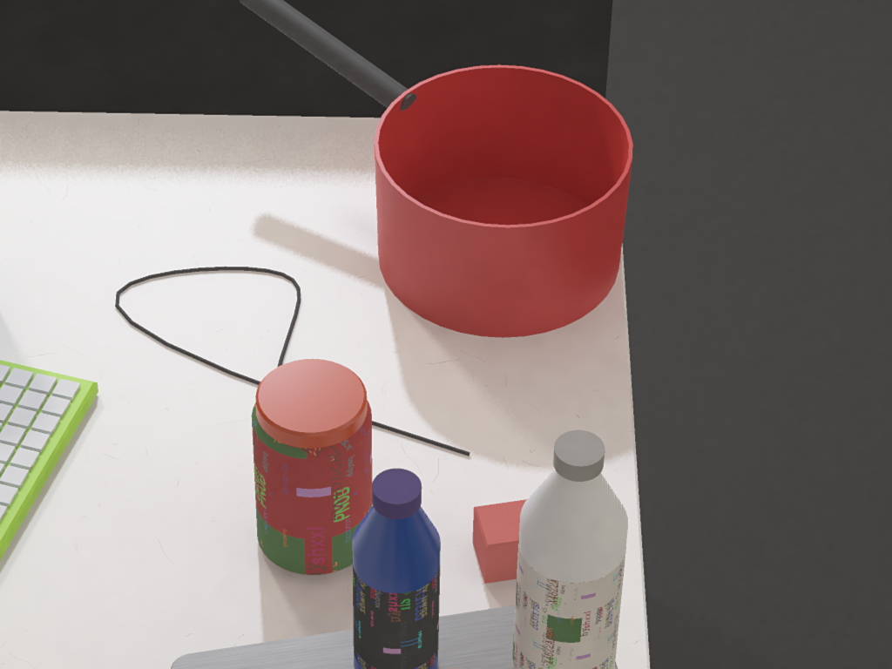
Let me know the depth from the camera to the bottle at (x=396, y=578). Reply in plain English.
About 157 centimeters from the camera.
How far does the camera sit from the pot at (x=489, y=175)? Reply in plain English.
Maybe 215 centimeters.
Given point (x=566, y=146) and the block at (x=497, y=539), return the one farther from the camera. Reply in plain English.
Point (x=566, y=146), I'd say.
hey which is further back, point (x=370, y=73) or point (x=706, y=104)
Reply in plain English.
It's point (x=706, y=104).
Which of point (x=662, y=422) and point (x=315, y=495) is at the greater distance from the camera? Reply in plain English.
Point (x=662, y=422) is farther.
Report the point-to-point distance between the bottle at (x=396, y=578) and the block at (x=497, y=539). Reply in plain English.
My estimate is 24 centimeters.
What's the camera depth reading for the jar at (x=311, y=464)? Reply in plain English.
Looks like 175 centimeters.
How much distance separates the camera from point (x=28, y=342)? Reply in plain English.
I'd estimate 200 centimeters.
